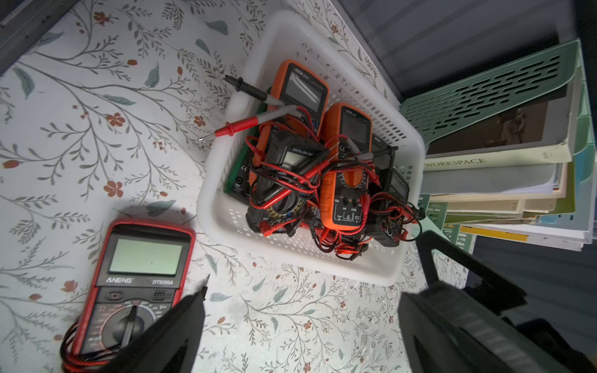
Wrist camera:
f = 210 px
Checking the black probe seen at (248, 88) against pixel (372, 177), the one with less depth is the black probe seen at (248, 88).
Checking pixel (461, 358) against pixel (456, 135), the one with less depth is pixel (461, 358).
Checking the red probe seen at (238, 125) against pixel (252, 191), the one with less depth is the red probe seen at (238, 125).
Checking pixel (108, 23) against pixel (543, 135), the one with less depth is pixel (108, 23).
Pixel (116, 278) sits 0.219 m from the camera.
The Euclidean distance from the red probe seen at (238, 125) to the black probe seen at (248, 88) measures 0.038 m.
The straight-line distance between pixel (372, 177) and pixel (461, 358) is 0.278 m.
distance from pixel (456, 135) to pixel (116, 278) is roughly 0.536 m
